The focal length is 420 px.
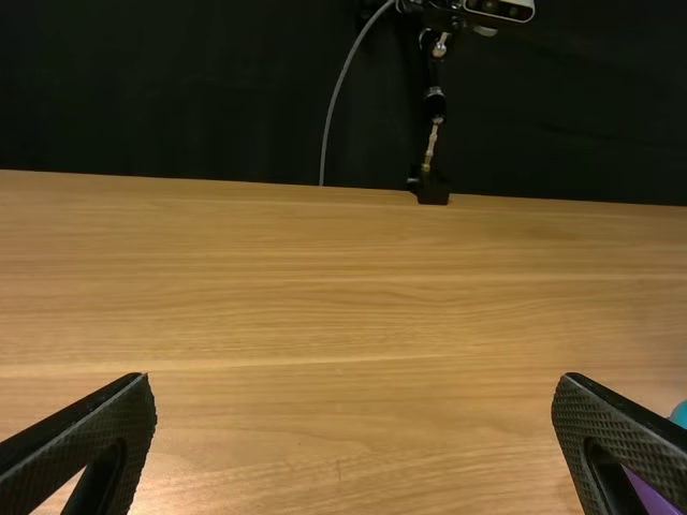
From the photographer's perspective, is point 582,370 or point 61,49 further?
point 61,49

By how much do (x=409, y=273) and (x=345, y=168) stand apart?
28.2 cm

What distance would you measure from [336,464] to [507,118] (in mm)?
639

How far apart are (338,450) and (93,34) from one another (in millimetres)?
588

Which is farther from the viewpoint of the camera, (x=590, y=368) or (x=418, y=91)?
(x=418, y=91)

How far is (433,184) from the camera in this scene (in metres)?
0.60

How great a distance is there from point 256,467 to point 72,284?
23.6cm

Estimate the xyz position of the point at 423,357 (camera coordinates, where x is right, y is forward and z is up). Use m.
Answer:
(0.061, 0.338, -0.082)

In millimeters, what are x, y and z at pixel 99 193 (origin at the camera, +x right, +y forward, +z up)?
(-299, 504, 75)

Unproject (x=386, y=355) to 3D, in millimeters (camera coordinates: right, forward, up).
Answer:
(32, 334, -80)

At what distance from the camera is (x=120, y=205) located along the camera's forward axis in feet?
1.60

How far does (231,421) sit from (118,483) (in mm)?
210

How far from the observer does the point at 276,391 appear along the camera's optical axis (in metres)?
0.29

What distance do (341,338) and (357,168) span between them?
0.39 meters

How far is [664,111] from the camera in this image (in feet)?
2.41

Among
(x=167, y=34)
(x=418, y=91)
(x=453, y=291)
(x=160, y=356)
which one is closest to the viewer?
(x=160, y=356)

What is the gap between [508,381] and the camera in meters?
0.33

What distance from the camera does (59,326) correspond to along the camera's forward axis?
31.2 cm

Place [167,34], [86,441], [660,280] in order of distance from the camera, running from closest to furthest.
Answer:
[86,441] < [660,280] < [167,34]

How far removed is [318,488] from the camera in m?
0.23

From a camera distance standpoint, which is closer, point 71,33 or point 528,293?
point 528,293

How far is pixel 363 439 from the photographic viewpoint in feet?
0.87

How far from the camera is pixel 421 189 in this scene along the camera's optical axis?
0.61 metres
